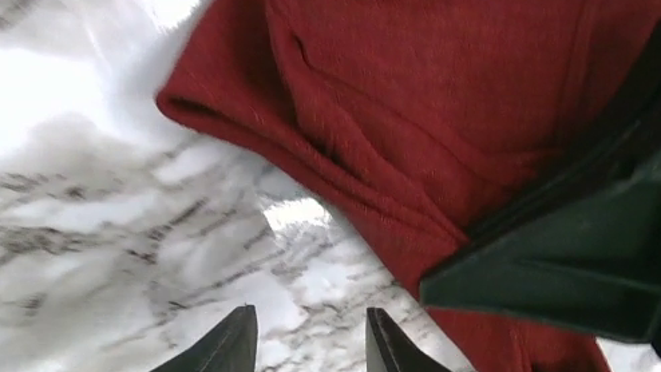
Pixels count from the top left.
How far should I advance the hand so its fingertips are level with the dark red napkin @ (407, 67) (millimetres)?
85

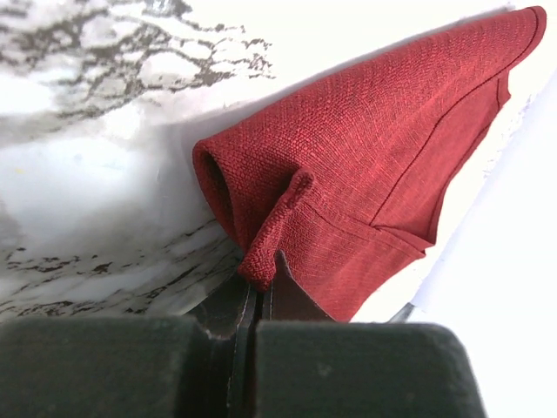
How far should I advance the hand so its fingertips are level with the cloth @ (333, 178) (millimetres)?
32

